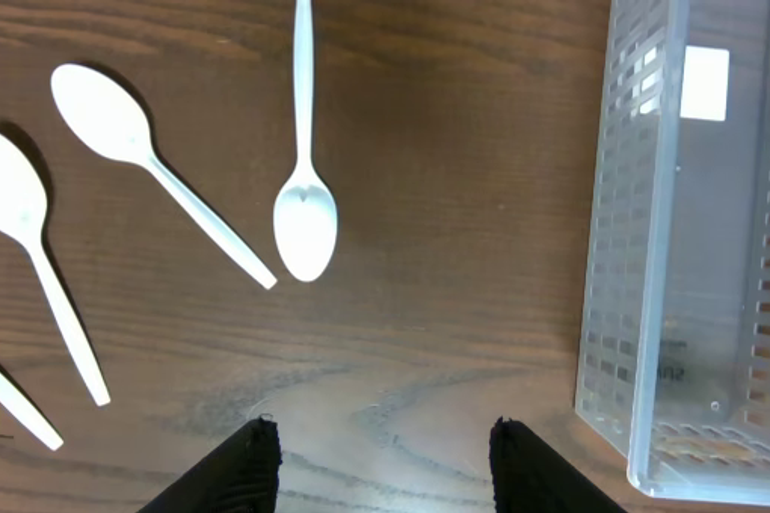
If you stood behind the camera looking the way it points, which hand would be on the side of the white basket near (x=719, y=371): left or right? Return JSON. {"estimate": "right"}
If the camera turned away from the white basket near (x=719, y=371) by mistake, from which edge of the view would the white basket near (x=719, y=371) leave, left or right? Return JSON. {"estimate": "right"}
